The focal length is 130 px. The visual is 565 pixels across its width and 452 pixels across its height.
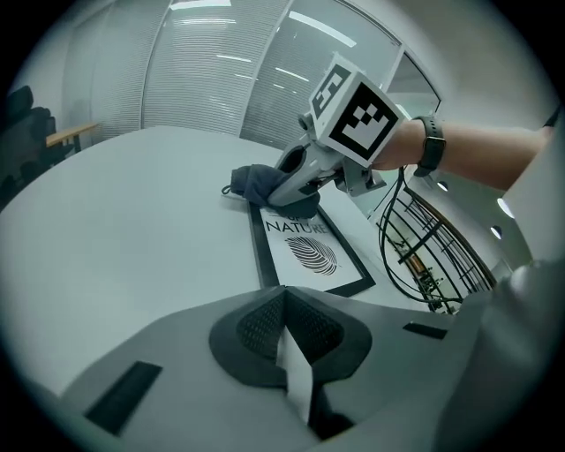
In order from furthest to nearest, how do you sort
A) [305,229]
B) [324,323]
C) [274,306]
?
[305,229] > [274,306] > [324,323]

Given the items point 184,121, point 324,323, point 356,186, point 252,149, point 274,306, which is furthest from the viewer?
point 184,121

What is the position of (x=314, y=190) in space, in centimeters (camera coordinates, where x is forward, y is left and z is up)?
(17.1, -4.1, 4.5)

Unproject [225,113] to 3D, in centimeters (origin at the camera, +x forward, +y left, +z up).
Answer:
(88.5, 49.7, 94.2)

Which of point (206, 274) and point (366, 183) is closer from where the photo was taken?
point (206, 274)

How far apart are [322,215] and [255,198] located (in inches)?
5.35

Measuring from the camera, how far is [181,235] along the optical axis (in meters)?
0.116

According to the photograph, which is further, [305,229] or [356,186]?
[305,229]

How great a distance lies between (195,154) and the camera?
0.912ft

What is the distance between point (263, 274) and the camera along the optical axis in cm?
11.8

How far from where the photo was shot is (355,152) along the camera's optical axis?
10.2 centimetres

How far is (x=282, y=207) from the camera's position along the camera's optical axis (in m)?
0.202

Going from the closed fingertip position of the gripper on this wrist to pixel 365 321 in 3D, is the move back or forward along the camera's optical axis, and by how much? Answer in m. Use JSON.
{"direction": "back", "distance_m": 0.060}

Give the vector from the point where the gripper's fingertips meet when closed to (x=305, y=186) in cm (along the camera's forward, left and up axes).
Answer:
(5.4, -1.9, 10.1)

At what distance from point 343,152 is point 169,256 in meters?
0.180

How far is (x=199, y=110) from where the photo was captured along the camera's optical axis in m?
0.817

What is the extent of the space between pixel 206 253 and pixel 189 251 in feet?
0.054

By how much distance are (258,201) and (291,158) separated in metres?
0.086

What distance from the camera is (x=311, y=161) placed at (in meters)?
0.148

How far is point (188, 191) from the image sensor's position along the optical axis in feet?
0.555

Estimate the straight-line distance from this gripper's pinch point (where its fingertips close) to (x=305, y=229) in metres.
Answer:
0.106

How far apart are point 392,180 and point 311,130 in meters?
2.317

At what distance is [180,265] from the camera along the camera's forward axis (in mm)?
95

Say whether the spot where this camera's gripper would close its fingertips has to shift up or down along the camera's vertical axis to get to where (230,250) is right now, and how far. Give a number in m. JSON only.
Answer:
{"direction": "up", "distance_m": 0.027}

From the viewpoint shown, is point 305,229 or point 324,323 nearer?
point 324,323

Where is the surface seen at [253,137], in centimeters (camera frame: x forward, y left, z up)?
(108.4, 27.8, 80.0)

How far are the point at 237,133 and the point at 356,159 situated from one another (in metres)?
1.275
